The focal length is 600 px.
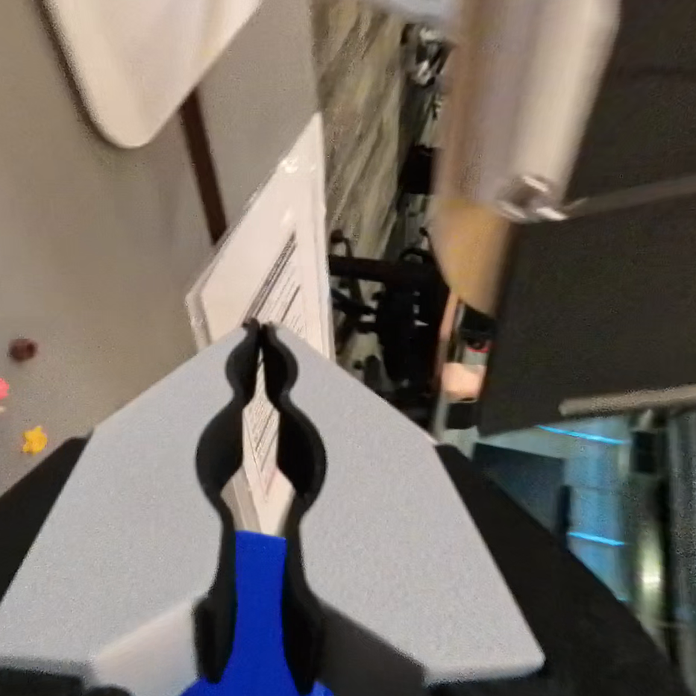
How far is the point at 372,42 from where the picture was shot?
3210 mm

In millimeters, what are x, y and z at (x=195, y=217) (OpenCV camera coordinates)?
(-76, -61, 282)

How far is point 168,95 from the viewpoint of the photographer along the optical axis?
23.5 cm

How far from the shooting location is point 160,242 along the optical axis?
25.4 cm

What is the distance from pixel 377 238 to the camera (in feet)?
13.913

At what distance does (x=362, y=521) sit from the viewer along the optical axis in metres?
0.080

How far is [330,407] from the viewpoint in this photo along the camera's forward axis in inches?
4.05

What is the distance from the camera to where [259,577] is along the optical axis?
24.8 cm

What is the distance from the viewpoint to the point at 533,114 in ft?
0.473

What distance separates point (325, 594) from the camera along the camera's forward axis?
0.229 ft
